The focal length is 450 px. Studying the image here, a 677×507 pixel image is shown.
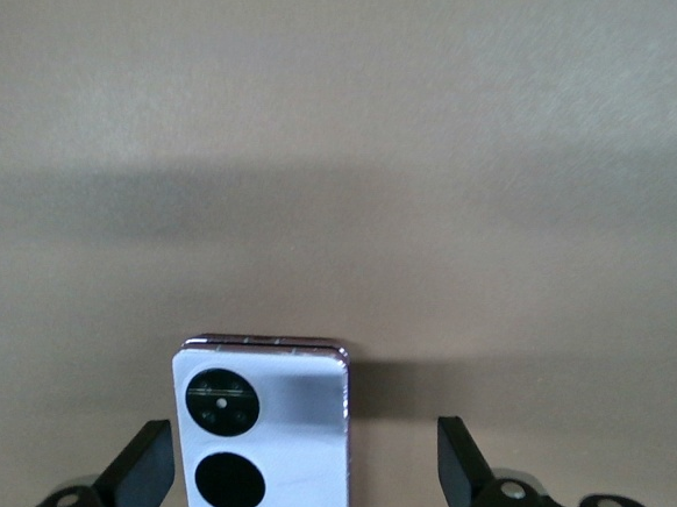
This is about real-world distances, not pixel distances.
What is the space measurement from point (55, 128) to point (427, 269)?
16.2cm

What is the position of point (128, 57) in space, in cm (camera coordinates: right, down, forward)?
(-8.1, -7.6, 17.4)

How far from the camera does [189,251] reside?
18.9 cm

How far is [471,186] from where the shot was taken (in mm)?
170

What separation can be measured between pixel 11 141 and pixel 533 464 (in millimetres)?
261

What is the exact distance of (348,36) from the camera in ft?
0.536

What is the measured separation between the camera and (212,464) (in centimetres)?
19.2

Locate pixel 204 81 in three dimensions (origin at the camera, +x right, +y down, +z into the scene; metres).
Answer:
(-0.051, -0.066, 0.173)

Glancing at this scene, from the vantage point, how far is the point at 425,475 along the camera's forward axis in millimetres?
200

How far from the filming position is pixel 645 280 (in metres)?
0.170

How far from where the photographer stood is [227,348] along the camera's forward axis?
0.185 meters

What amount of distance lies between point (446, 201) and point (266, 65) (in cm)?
8.4

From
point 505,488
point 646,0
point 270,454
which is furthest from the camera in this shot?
point 270,454

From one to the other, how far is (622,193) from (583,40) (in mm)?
56

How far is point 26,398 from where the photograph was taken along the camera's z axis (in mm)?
215

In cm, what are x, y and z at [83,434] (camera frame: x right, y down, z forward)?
(-12.5, 8.9, 21.6)

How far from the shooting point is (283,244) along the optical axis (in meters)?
0.183

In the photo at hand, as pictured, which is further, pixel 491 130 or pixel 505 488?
pixel 491 130

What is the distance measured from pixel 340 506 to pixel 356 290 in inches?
3.74

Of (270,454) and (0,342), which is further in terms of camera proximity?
(0,342)

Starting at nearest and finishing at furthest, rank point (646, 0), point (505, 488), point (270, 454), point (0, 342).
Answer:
1. point (505, 488)
2. point (646, 0)
3. point (270, 454)
4. point (0, 342)

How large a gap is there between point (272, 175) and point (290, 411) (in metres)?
0.096

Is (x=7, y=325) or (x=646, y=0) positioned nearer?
(x=646, y=0)
